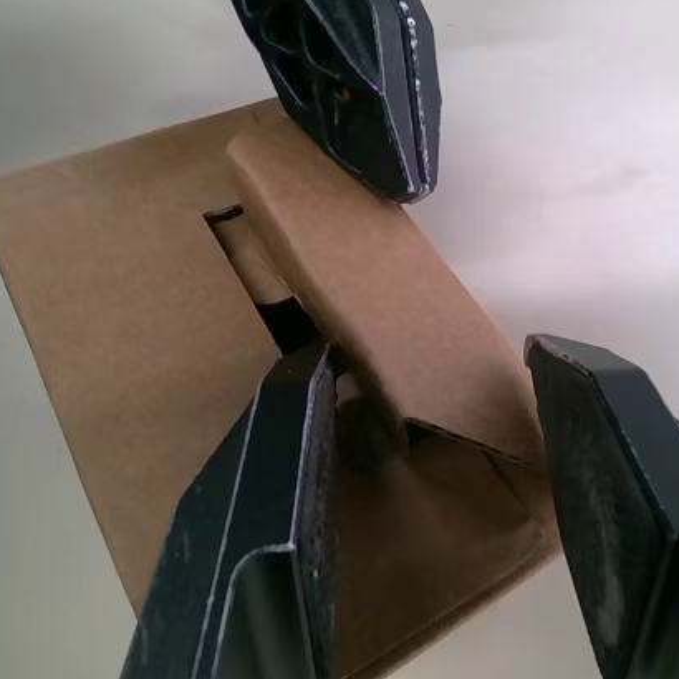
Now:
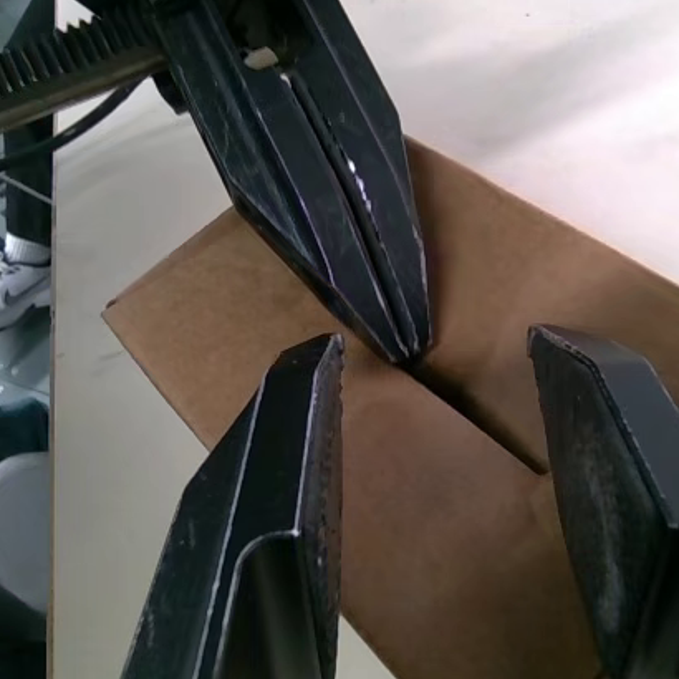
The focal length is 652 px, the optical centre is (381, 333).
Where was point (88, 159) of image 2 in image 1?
out of view
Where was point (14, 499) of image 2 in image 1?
out of view
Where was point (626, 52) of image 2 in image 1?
[527, 95]
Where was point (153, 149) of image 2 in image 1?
[25, 37]
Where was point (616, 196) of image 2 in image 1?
[480, 236]
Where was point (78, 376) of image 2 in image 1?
out of view
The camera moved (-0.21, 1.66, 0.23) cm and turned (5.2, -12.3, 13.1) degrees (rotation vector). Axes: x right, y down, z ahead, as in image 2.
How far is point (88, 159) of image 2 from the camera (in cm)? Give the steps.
In image 1: out of view, so can't triangulate
Estimated depth ≈ 28.4 cm
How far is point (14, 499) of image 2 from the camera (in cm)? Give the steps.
In image 1: out of view, so can't triangulate
Estimated depth ≈ 30.9 cm
